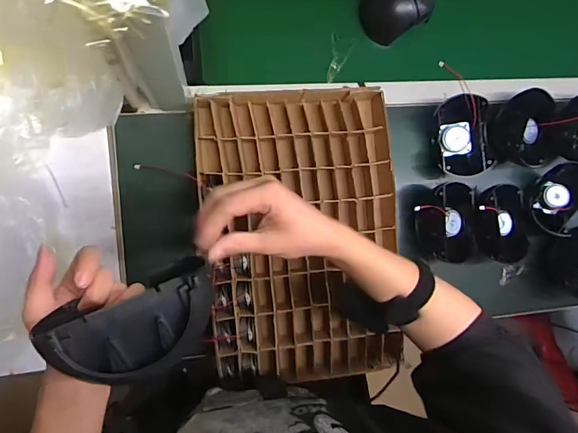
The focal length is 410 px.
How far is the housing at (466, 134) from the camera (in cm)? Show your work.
Edges: (463, 93), (463, 176)
Actual size ≈ 14.2 cm
Size in pixels = 176 - 93 = 83 px
Depth = focal length * actual size / size in pixels = 410 * 14.2 / 83 = 70.1 cm
